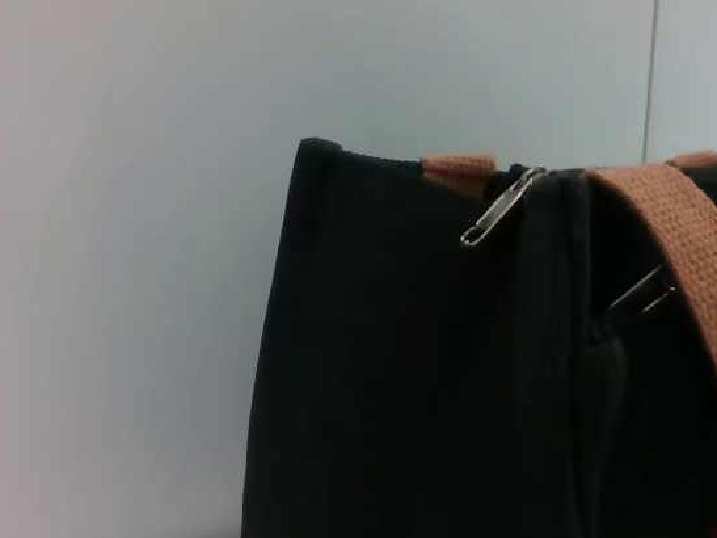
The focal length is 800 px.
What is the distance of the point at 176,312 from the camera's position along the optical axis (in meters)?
0.435

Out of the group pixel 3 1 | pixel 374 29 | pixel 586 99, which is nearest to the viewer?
pixel 3 1

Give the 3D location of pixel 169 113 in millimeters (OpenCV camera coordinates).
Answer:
(-94, -78, 402)

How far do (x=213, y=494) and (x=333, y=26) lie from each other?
0.276 meters

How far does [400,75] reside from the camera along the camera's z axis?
0.451 m

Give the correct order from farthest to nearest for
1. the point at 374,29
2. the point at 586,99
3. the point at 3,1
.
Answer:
the point at 586,99, the point at 374,29, the point at 3,1

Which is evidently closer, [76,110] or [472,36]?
[76,110]

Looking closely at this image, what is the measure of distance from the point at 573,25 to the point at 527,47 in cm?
3.8

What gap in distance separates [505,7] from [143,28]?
21.3 centimetres

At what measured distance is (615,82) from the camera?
0.541 meters

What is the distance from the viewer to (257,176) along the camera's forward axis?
434mm

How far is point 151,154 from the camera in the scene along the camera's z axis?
0.404m

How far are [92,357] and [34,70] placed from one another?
0.146m

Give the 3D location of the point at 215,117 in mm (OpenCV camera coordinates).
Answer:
(-74, -78, 413)

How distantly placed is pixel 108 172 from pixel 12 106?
52 mm

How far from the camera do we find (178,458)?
18.07 inches

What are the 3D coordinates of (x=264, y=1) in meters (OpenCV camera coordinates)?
(-0.047, -0.133, 0.402)

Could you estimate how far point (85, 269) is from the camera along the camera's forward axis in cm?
40.6

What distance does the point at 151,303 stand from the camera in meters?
0.427

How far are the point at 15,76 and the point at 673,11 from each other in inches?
16.39

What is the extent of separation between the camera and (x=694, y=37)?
1.856 ft

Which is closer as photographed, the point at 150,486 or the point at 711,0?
the point at 150,486

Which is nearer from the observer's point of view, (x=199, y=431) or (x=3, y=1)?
(x=3, y=1)
